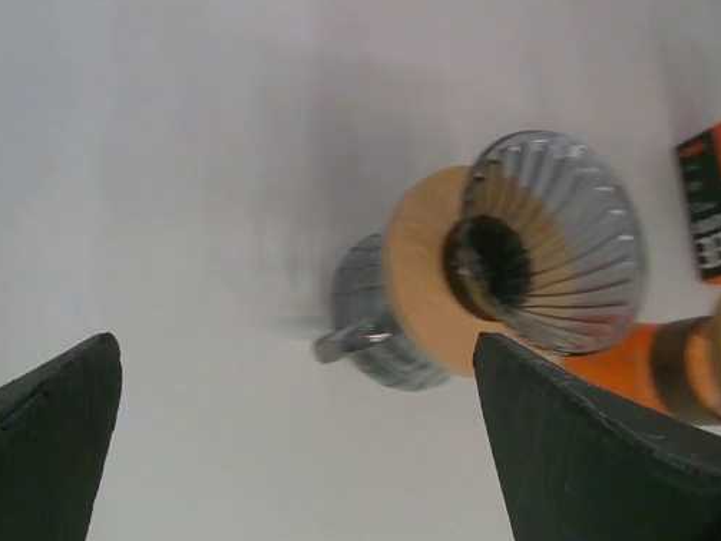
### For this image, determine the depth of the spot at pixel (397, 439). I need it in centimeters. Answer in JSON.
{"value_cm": 41.7}

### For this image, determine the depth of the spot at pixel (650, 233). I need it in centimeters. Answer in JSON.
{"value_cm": 56.7}

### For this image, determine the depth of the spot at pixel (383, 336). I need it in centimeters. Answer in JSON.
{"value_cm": 34.3}

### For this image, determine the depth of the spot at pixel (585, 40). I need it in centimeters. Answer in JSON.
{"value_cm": 59.4}

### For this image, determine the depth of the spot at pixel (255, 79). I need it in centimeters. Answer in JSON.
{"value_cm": 43.5}

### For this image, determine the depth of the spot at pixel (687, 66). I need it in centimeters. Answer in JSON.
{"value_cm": 64.9}

